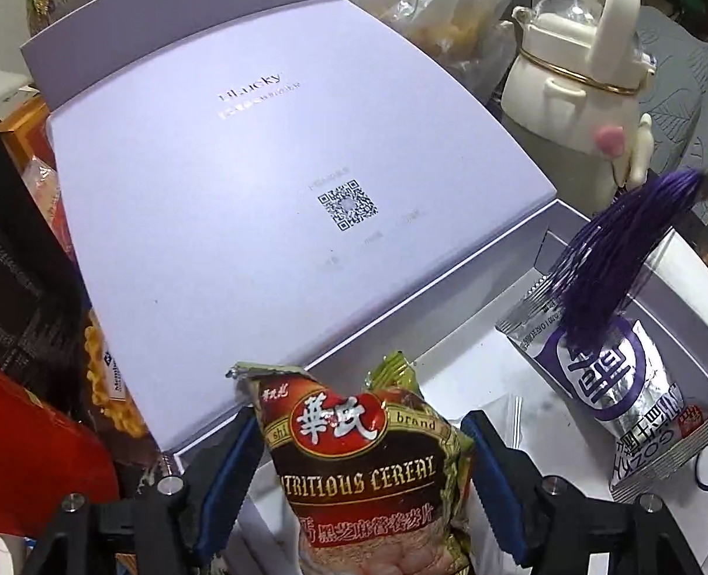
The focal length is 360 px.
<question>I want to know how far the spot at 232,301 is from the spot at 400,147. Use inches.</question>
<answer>4.0 inches</answer>
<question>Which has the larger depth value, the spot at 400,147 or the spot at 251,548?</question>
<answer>The spot at 400,147</answer>
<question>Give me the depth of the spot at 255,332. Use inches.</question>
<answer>4.9 inches</answer>
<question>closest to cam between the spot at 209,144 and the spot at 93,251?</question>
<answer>The spot at 93,251</answer>
